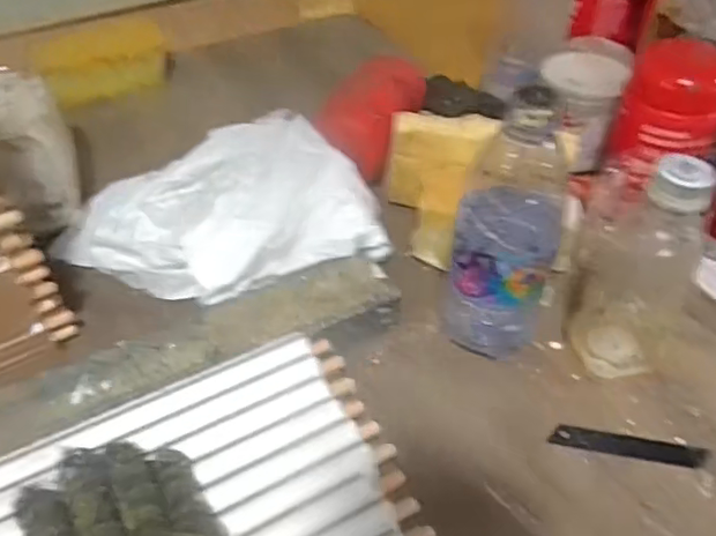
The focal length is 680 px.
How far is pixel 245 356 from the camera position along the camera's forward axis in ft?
1.433

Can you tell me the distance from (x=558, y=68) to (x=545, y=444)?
1.196 feet

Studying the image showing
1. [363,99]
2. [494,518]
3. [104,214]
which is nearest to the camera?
[494,518]

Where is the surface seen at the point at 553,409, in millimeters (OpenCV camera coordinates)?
(133, 96, 458)

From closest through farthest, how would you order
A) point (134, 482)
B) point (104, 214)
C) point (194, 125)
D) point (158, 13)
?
point (134, 482) → point (104, 214) → point (194, 125) → point (158, 13)

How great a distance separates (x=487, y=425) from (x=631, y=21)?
462 millimetres

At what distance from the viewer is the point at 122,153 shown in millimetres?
656

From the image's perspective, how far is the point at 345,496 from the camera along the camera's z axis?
1.222 ft

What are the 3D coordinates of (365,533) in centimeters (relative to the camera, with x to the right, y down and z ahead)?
(0.4, 14.1, 35.9)

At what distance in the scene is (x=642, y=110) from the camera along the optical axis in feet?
1.832

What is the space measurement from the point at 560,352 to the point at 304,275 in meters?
0.194

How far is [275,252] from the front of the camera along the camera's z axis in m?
0.482

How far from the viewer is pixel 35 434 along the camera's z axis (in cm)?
39.6

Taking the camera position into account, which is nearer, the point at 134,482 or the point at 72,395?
the point at 134,482

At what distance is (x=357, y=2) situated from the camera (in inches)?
34.89

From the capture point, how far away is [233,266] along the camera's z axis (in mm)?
470

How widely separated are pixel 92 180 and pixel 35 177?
4.08 inches

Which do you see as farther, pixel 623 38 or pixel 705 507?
pixel 623 38

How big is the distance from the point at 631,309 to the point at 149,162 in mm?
457

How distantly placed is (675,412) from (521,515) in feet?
0.449

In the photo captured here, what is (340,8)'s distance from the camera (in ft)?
2.823

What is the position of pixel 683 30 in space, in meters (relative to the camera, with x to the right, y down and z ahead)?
(0.342, -0.250, 0.713)
